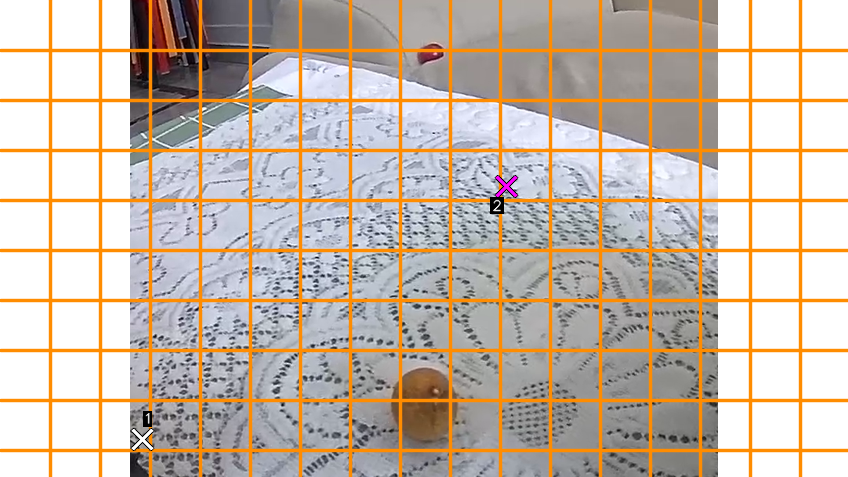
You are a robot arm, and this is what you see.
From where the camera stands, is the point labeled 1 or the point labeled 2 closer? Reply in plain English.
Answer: The point labeled 1 is closer to the camera.
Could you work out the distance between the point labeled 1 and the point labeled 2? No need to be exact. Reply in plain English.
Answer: Straight line: 275mm.
